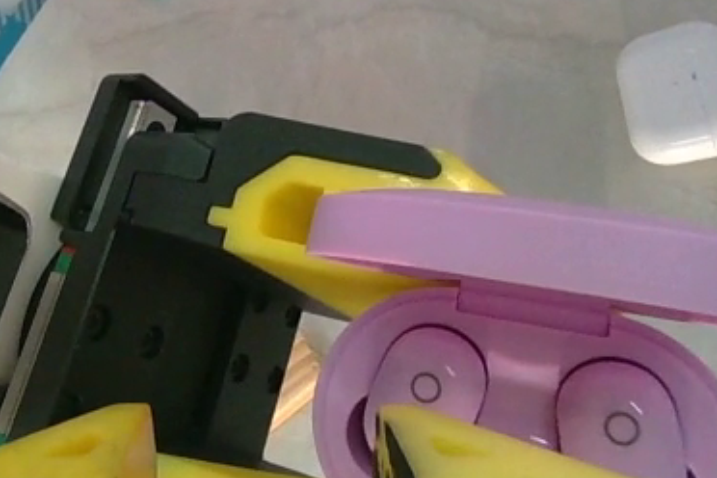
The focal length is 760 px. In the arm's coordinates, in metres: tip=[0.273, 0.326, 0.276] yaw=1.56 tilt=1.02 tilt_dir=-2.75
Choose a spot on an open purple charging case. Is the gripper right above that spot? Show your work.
Open purple charging case: at (513, 353)
Spot straight below the gripper: (347, 455)
Gap right in the picture ≈ 0.025 m
Gap up in the picture ≈ 0.012 m
Picture right, in the arm's axes = (cos(yaw), sin(yaw)) = (cos(1.56), sin(1.56)) = (0.011, 1.000)
Picture up, in the arm's axes = (-sin(yaw), cos(yaw)) = (-1.000, 0.011)
Move = gap right · picture right + gap up · picture up = 0.025 · (0.011, 1.000) + 0.012 · (-1.000, 0.011) = (-0.012, 0.025) m
Target = tip + move = (0.273, 0.326) + (-0.012, 0.025) = (0.261, 0.351) m
Distance to move = √((-0.012)² + 0.025²) = 0.028 m
Lined up (within 0.02 m)? 0.028 ≥ 0.02, so no
